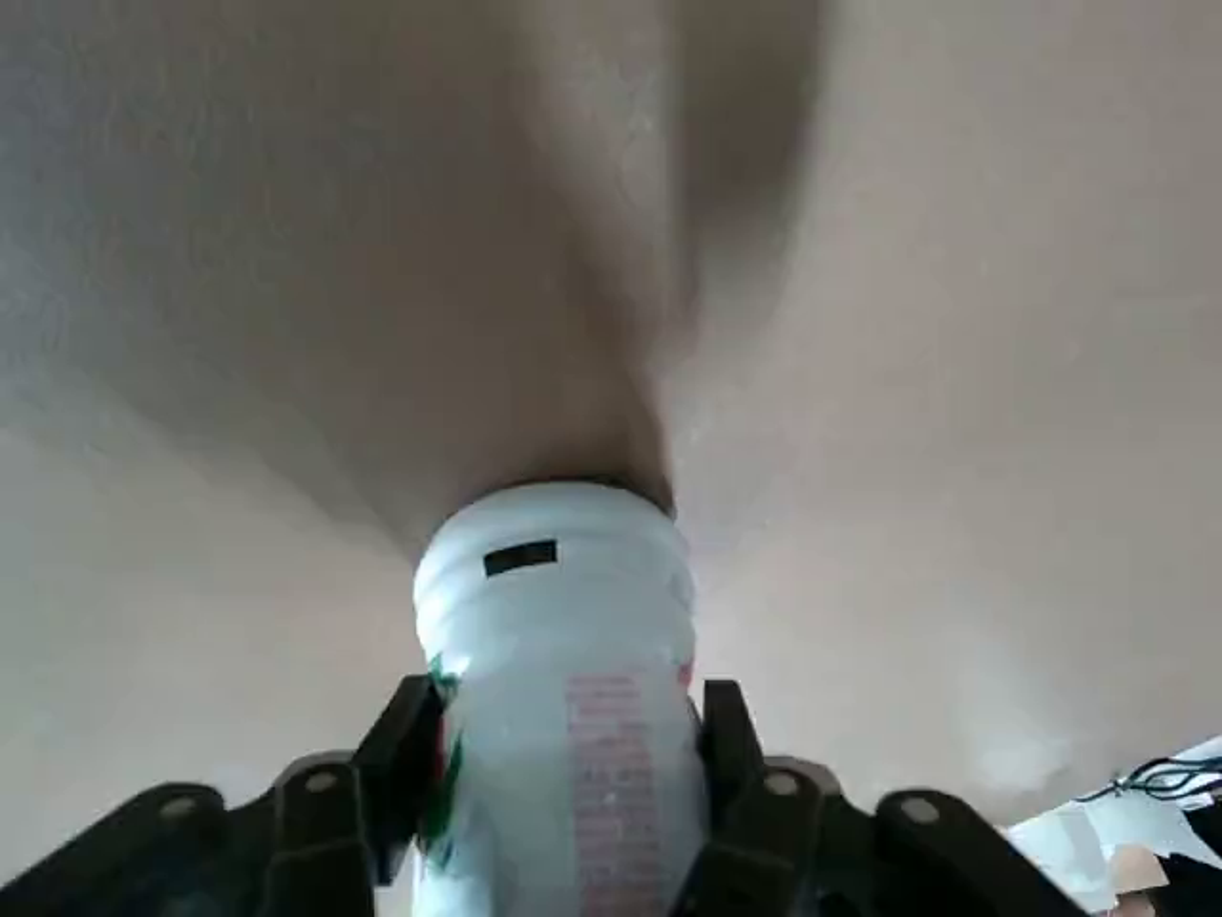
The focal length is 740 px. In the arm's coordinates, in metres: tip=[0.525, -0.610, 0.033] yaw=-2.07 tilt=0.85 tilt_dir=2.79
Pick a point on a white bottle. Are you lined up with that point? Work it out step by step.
White bottle: pixel (554, 591)
Spot straight below the gripper: (555, 550)
Offset right in the image: about 0.000 m
Offset up in the image: about 0.032 m (measured in the arm's xy plane; from this camera angle, the point appears below the landing spot)
Image right, in the arm's axes = (cos(yaw), sin(yaw)) = (cos(-2.07), sin(-2.07)) = (-0.479, -0.878)
Image up, in the arm's axes = (-sin(yaw), cos(yaw)) = (0.878, -0.479)
Move = offset right * image right + offset up * image up = 0.000 * (-0.479, -0.878) + 0.032 * (0.878, -0.479) = (0.028, -0.015) m
Goal = tip + move = (0.525, -0.610) + (0.028, -0.015) = (0.553, -0.625) m
Distance to move = sqrt(0.028^2 + (-0.015)^2) = 0.032 m
Lined up (within 0.02 m)? 0.032 >= 0.02, so no
